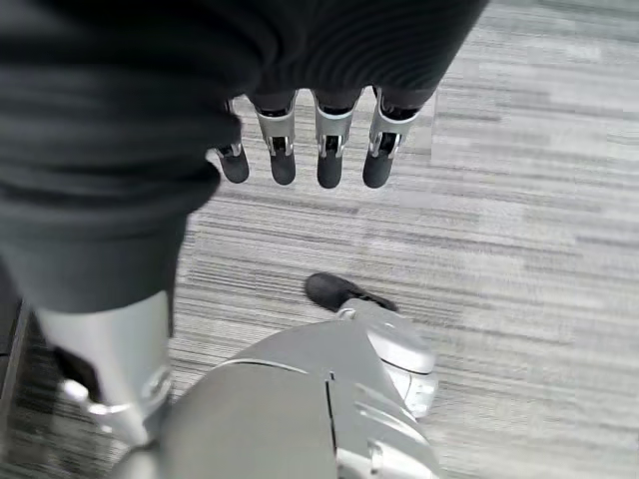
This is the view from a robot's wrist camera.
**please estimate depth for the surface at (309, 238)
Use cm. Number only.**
61.2

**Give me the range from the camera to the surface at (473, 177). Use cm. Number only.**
59.7

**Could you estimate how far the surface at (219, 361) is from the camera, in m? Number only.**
0.602

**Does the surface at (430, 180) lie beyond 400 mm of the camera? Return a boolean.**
true

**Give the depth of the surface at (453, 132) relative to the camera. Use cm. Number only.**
61.5

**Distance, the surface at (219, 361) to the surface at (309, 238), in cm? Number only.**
29.2

